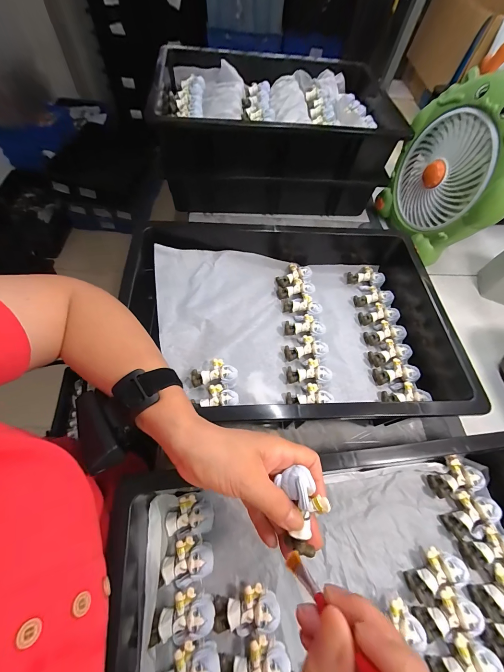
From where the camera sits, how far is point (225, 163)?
503mm

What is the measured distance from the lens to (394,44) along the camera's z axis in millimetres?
796

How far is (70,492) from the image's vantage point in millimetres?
201

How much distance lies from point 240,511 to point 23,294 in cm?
31.7

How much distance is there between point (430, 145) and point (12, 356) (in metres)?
0.68

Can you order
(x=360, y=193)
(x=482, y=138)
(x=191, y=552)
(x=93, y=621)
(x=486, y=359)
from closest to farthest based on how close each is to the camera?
1. (x=93, y=621)
2. (x=191, y=552)
3. (x=482, y=138)
4. (x=486, y=359)
5. (x=360, y=193)

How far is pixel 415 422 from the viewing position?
0.39 metres

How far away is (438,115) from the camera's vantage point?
17.96 inches

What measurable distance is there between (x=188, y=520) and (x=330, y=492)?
16.8 centimetres

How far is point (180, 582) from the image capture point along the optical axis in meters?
0.28

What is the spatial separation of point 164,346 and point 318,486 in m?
0.23

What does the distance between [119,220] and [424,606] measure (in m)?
2.74

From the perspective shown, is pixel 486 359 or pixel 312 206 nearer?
pixel 486 359

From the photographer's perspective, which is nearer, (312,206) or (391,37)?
(312,206)

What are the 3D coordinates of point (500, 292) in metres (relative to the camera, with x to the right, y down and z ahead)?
(0.451, -0.080, 0.498)

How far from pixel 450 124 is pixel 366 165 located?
130mm

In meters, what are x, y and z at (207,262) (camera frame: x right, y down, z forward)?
(-0.074, -0.121, 0.452)

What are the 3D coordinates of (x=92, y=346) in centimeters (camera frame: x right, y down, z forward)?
(-14.9, 1.0, 25.7)

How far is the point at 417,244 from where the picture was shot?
527 millimetres

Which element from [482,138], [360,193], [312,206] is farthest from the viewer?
[312,206]

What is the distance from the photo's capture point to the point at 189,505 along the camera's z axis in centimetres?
30.5

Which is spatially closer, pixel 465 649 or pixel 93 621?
pixel 93 621

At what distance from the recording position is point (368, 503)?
33.5cm
